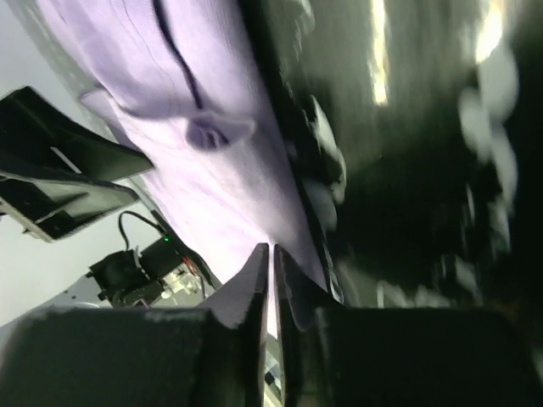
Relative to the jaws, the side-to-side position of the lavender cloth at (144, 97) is 5.8 centimeters to the left.
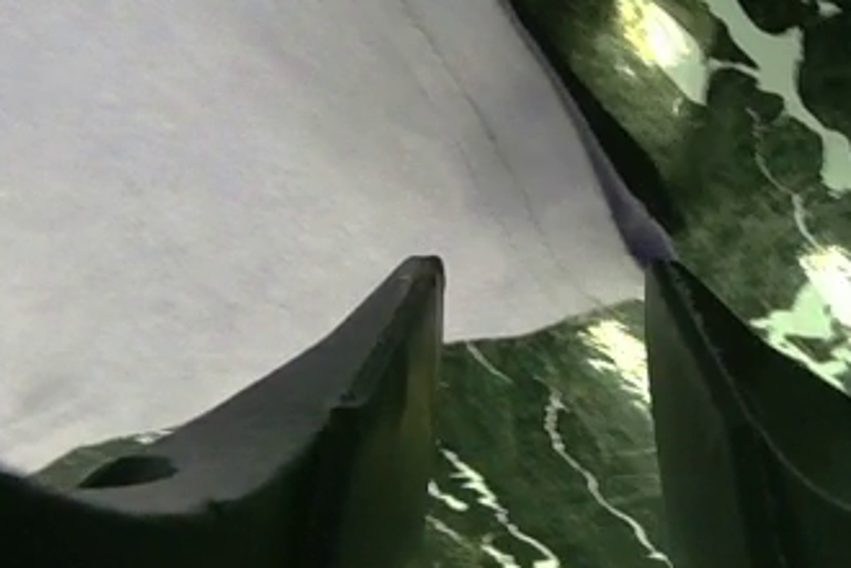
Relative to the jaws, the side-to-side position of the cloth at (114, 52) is 6.7 centimeters to the left.
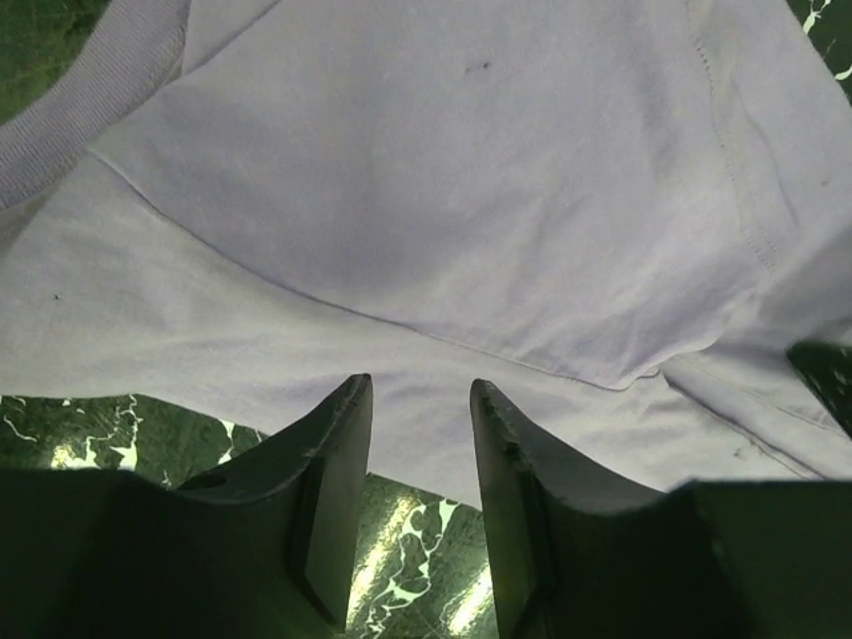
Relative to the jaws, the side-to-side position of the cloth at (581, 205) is 6.0 centimeters to the right.
